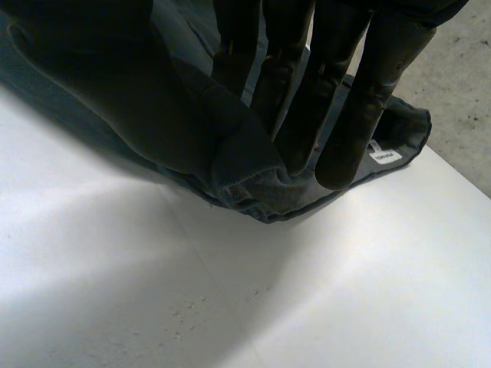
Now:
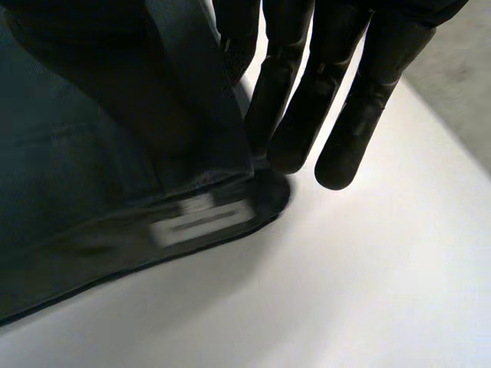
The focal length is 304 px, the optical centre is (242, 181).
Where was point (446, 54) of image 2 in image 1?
[453, 104]
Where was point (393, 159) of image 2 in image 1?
[426, 208]
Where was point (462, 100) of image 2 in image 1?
[479, 148]
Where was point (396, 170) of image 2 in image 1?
[433, 221]
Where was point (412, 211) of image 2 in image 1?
[465, 270]
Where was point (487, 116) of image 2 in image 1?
out of view
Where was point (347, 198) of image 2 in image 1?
[389, 255]
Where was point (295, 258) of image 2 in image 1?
[341, 341]
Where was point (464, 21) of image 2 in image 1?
[466, 72]
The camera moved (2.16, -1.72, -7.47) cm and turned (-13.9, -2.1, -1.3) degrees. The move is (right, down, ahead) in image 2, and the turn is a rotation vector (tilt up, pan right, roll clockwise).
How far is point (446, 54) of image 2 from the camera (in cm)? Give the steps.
Match in image 1: (453, 104)
Lens distortion: small
With the camera's turn undone = (453, 104) rotated by (13.9, 2.1, 1.3) degrees = (495, 21)
Disparity in x = 495 - 446 = 49 px
Pixels from centre = 495 - 242 = 253 px
Depth = (focal length · move right - pixels from centre · move ahead) / disparity = (304 · 2.16 - 253 · (-7.47)) / 49 = (656.64 - (-1889.91)) / 49 = 2546.55 / 49 = 52.0 cm
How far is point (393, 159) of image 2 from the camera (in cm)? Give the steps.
Match in image 1: (426, 208)
Lens distortion: small
With the camera's turn undone = (426, 208) rotated by (13.9, 2.1, 1.3) degrees = (443, 138)
Disparity in x = 443 - 393 = 50 px
Pixels from centre = 443 - 242 = 201 px
Depth = (focal length · move right - pixels from centre · move ahead) / disparity = (304 · 2.16 - 201 · (-7.47)) / 50 = (656.64 - (-1501.47)) / 50 = 2158.11 / 50 = 43.2 cm
